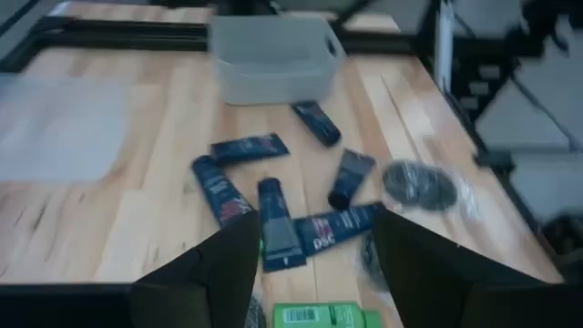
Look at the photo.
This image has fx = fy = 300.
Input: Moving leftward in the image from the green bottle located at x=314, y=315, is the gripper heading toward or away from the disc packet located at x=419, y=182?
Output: away from
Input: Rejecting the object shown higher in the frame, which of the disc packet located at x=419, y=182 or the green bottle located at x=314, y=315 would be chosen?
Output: the green bottle
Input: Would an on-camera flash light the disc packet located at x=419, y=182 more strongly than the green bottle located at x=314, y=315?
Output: no
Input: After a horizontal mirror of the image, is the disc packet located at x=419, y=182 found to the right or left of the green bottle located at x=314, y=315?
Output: left
